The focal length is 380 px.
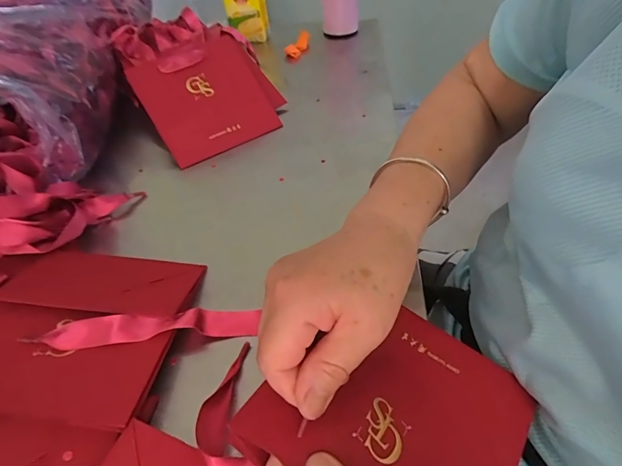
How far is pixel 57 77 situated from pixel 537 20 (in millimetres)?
484

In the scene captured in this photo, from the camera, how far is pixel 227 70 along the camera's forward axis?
48.4 cm

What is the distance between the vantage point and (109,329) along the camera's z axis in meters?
0.268

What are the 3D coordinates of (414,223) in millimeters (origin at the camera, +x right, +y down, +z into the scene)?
(62, -6, 228)

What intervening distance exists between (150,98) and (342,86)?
0.268 m

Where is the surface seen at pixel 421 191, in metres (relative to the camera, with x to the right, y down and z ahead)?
(0.072, -0.027, 0.245)

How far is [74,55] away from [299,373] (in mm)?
501

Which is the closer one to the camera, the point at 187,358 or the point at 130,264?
the point at 187,358

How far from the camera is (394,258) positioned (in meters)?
0.207

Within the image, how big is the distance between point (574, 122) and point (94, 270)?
35.0 centimetres

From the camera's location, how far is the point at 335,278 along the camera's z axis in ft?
0.637

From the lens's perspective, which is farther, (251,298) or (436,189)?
(251,298)

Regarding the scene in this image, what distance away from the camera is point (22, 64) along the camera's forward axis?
1.361 feet

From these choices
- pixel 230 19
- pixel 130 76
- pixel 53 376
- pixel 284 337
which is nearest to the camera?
pixel 284 337

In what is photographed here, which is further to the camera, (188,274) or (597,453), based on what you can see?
(188,274)

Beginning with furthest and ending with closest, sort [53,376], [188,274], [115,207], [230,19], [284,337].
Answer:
[230,19], [115,207], [188,274], [53,376], [284,337]

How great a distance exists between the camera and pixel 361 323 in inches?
7.67

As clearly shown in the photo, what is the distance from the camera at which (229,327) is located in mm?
286

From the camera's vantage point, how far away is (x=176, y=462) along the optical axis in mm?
224

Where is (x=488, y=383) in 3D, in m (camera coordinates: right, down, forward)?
(0.114, 0.096, 0.242)

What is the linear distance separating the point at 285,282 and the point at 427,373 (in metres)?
0.122

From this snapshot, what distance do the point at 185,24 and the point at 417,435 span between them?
60.3 cm

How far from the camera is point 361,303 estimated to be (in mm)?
195
